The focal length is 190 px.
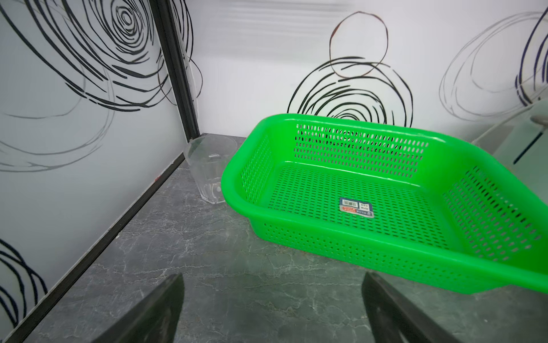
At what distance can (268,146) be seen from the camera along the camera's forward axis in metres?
0.364

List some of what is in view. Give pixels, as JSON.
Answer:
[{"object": "green basket", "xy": [341, 119]}, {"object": "clear cup", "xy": [207, 172]}]

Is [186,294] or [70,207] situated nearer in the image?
[186,294]

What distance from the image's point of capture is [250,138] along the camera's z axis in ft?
1.028

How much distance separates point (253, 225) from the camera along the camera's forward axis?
258mm

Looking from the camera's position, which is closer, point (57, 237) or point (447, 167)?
point (57, 237)

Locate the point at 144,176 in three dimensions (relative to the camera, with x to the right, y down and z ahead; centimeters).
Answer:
(-28.0, 0.7, 41.8)

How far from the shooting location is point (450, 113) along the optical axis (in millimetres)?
454

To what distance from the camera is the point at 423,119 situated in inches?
18.46

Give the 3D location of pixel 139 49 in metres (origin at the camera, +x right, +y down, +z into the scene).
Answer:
(-0.263, -0.230, 0.378)

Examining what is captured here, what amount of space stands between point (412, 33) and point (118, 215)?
670mm

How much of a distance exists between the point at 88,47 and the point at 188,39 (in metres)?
0.221

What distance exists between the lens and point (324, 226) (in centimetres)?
18.6

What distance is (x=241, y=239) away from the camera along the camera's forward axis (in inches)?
11.26

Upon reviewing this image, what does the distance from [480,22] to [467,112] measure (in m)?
0.170

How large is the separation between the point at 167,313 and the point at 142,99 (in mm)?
437

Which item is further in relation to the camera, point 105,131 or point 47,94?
point 105,131

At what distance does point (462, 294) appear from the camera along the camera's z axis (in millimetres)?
235
